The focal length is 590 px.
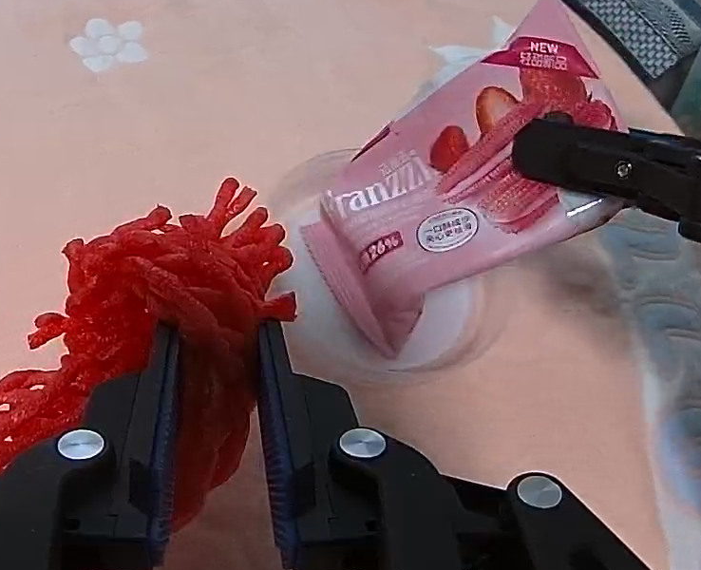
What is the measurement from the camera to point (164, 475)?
0.08 metres

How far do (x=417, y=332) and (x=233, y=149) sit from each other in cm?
10.5

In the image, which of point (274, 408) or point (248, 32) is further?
point (248, 32)

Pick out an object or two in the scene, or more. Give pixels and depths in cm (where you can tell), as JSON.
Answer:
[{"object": "red mesh net", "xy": [158, 293]}, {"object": "pink wafer packet", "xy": [424, 226], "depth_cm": 17.8}, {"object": "clear round plastic lid", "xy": [443, 331]}]

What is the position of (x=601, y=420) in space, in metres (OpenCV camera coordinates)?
(0.099, 0.054, 0.209)

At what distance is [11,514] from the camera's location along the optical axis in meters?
0.06

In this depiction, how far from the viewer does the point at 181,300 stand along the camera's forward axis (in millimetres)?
110

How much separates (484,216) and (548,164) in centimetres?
2.7

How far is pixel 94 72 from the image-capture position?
23.7 centimetres

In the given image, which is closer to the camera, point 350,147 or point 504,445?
point 504,445

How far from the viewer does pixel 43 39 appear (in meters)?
0.24

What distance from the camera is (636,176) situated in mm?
131

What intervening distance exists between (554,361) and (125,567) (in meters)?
0.18

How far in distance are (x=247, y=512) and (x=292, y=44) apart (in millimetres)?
226

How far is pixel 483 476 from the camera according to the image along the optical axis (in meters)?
0.18

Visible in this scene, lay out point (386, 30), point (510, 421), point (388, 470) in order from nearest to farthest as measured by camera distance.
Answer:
point (388, 470) → point (510, 421) → point (386, 30)

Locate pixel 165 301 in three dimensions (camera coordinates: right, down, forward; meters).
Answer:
(-0.036, 0.004, 0.110)

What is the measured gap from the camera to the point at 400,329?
19.1 centimetres
